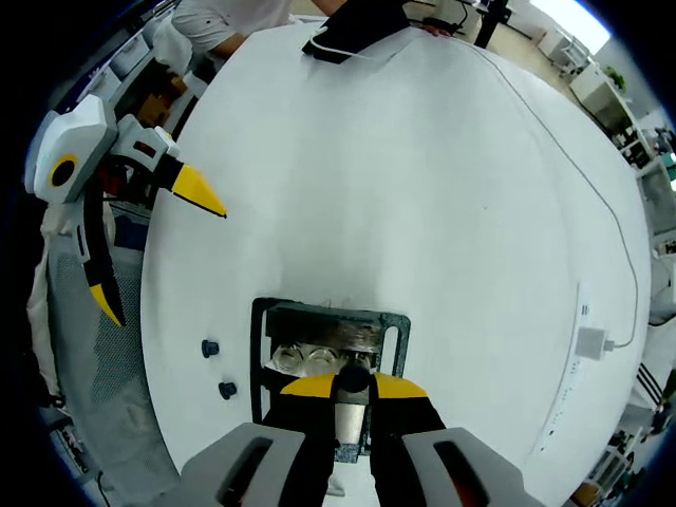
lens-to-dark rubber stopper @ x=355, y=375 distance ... 11.4 centimetres
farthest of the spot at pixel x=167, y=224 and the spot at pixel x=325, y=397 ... The spot at pixel x=167, y=224
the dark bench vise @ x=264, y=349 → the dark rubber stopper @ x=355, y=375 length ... 10.6 centimetres
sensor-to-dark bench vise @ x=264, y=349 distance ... 18.2 centimetres
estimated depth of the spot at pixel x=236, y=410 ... 17.9 centimetres
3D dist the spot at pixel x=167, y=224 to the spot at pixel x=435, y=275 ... 29.8 centimetres
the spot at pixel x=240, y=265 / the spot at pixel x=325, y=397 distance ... 15.5 centimetres
